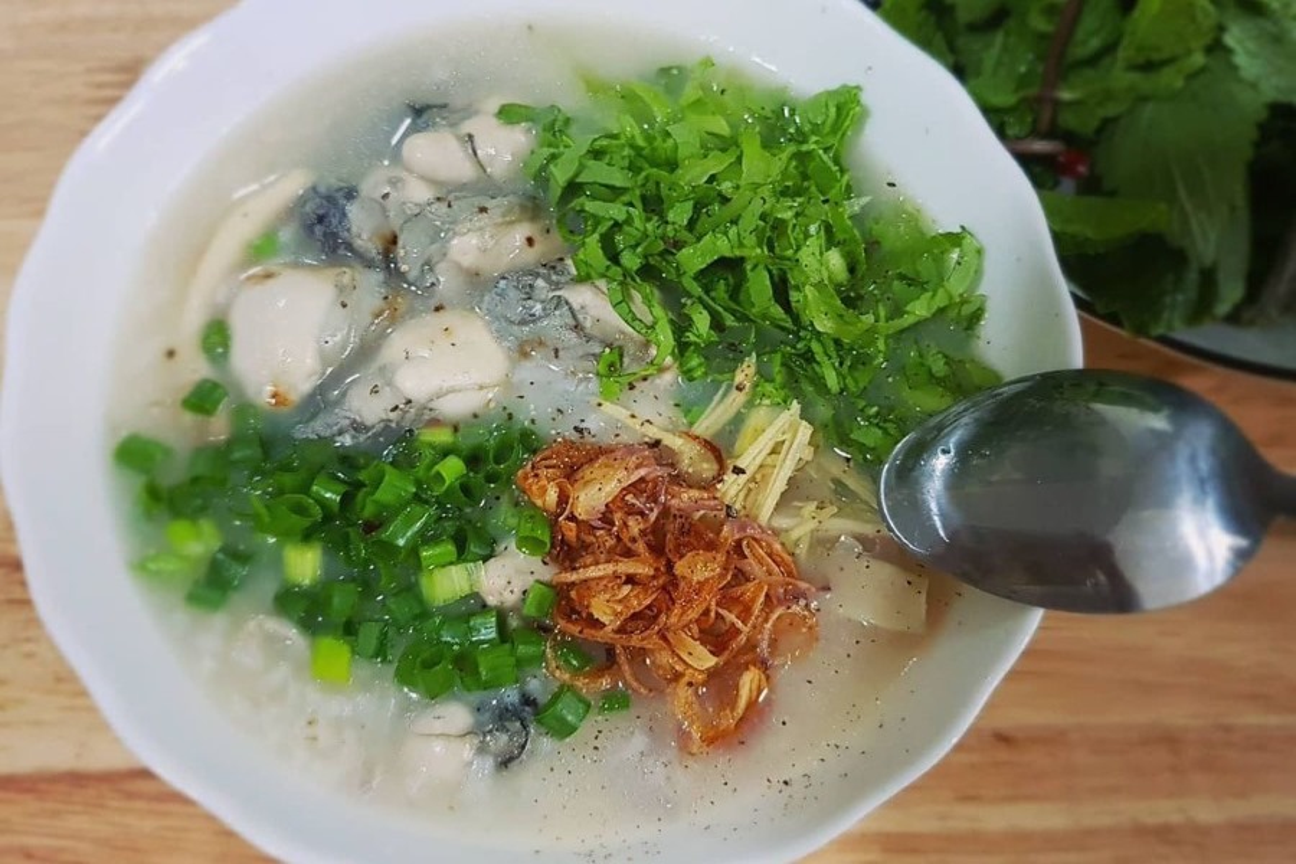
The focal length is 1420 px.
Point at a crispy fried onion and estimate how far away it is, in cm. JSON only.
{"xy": [667, 585], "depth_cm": 23.6}
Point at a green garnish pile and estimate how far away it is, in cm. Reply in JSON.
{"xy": [759, 248], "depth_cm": 24.0}
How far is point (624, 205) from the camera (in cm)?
24.3
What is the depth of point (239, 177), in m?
0.255
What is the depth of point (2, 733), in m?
0.239
